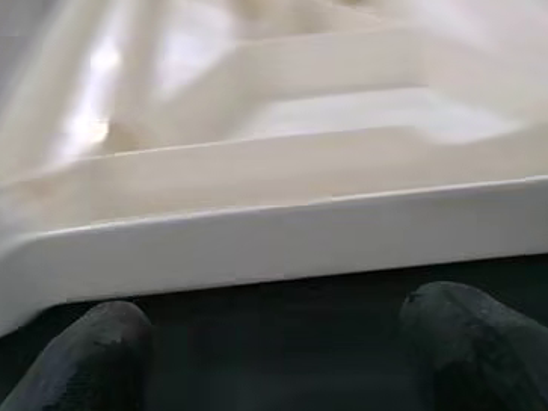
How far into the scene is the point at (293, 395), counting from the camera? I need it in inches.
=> 7.5
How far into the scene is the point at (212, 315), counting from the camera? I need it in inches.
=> 8.6
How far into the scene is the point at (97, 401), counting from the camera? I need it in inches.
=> 2.8
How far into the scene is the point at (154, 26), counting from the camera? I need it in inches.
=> 18.1
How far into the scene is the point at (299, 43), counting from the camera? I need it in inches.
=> 14.3
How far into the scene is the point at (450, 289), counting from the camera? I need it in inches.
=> 3.7
